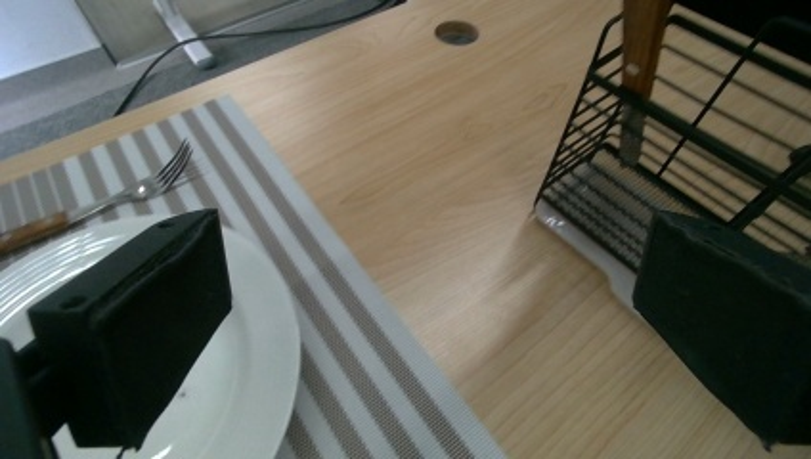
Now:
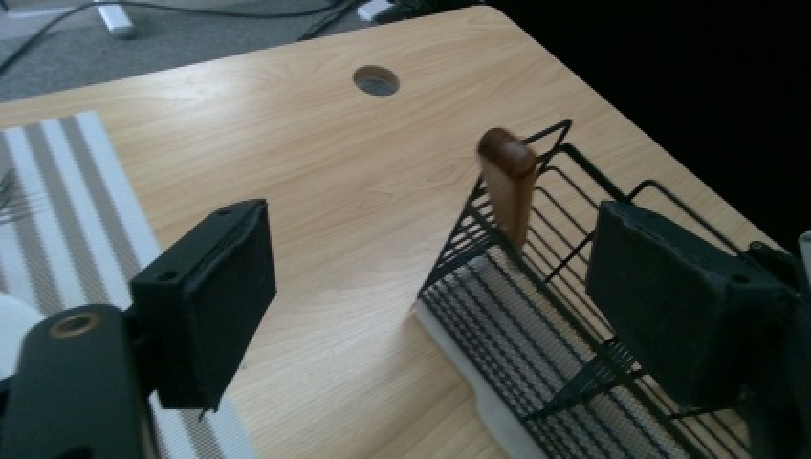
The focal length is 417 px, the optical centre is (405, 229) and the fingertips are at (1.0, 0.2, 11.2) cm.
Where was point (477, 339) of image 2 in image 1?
[604, 227]
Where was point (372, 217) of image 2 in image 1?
[478, 145]
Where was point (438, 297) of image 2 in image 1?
[558, 197]
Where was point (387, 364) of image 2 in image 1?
[517, 262]
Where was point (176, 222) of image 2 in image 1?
[310, 169]
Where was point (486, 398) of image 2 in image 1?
[621, 279]
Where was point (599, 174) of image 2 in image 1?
[719, 38]
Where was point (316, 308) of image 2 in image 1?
[443, 223]
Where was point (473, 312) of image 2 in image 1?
[596, 204]
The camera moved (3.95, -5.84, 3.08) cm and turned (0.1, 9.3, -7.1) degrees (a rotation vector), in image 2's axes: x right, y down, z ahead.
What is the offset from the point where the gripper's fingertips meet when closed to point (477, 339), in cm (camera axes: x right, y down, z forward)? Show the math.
Same point in image 1: (604, 227)
Lens distortion: small
With the camera's turn undone = (604, 227) rotated by (-0.1, -9.3, 7.1) degrees = (525, 247)
Shift in y = 247 − 339 = -92 px
Pixels from centre = 247 − 229 = 18 px
Depth = (focal length × move down − pixels from centre × move ahead) / shift = (417 × (-5.84) − 18 × 3.08) / (-92) = (-2435.28 − 55.44) / (-92) = -2490.72 / (-92) = 27.1 cm
Right of the camera = (x − centre x) × depth / focal length = (477 − 405) × 27.1 / 417 = 4.7 cm
Down from the camera = (y − centre y) × depth / focal length = (339 − 229) × 27.1 / 417 = 7.1 cm
From the fingertips = (right, down, depth) − fingertips = (4.7, 7.1, 27.1) − (1.0, 0.2, 11.2) = (3.7, 6.9, 15.9) cm
Between the fingers? no
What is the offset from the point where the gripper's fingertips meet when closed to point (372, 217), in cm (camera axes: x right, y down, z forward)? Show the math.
Same point in image 1: (478, 145)
Lens distortion: small
With the camera's turn undone = (478, 145) rotated by (-0.1, -9.3, 7.1) degrees = (419, 153)
Shift in y = 153 − 217 = -64 px
Pixels from centre = 153 − 229 = -76 px
Depth = (focal length × move down − pixels from centre × move ahead) / shift = (417 × (-5.84) − (-76) × 3.08) / (-64) = (-2435.28 − (-234.08)) / (-64) = -2201.2 / (-64) = 34.4 cm
Right of the camera = (x − centre x) × depth / focal length = (372 − 405) × 34.4 / 417 = -2.7 cm
Down from the camera = (y − centre y) × depth / focal length = (217 − 229) × 34.4 / 417 = -1.0 cm
From the fingertips = (right, down, depth) − fingertips = (-2.7, -1.0, 34.4) − (1.0, 0.2, 11.2) = (-3.7, -1.2, 23.2) cm
Between the fingers? no
